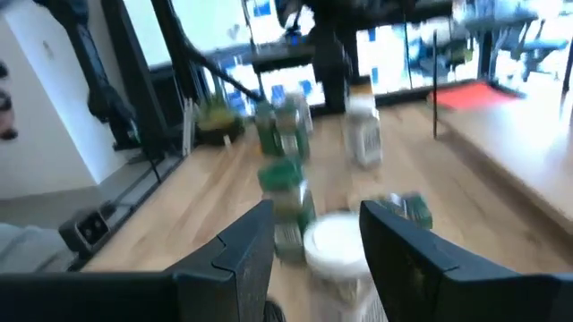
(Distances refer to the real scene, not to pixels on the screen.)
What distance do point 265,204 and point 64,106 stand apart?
10.117 ft

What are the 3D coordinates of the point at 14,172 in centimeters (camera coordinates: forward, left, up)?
(259.5, 250.5, -8.3)

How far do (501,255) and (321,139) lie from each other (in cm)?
39.8

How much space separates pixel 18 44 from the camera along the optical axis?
2166mm

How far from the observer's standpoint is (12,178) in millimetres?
2618

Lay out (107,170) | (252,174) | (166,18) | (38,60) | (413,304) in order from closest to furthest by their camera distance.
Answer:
(413,304) < (252,174) < (166,18) < (38,60) < (107,170)

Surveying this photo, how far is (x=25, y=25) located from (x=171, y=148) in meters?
2.50

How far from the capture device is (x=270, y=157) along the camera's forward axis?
0.57 metres

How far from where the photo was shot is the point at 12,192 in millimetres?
2679

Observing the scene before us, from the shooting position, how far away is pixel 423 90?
721 mm

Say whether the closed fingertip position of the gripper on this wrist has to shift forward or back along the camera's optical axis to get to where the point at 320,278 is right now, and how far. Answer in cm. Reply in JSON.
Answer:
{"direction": "forward", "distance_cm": 6.0}

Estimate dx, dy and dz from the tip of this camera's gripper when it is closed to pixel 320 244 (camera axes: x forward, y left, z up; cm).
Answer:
(6.7, -0.7, -3.1)

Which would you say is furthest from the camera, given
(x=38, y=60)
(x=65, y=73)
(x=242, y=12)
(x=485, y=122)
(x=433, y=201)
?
(x=242, y=12)

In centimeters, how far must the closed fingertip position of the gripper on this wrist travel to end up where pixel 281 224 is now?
18.0

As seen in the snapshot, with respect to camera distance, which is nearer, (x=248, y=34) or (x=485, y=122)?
(x=485, y=122)

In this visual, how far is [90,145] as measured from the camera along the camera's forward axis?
104.70 inches

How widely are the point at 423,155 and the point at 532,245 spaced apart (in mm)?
217

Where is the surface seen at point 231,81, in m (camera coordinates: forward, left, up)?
(0.743, 0.155, 0.208)

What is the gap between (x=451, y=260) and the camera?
0.06m

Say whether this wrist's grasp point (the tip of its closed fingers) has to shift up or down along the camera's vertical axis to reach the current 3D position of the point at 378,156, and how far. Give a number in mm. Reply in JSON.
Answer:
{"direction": "up", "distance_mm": 29}

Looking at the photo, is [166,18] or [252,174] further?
[166,18]

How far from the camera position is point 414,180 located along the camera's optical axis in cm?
41.3

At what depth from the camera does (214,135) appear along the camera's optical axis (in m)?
0.68

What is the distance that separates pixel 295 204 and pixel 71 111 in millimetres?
2991

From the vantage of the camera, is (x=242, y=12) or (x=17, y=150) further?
(x=242, y=12)

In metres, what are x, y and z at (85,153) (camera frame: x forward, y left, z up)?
(2.603, 1.870, 0.086)

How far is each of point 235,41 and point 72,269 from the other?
339.0 centimetres
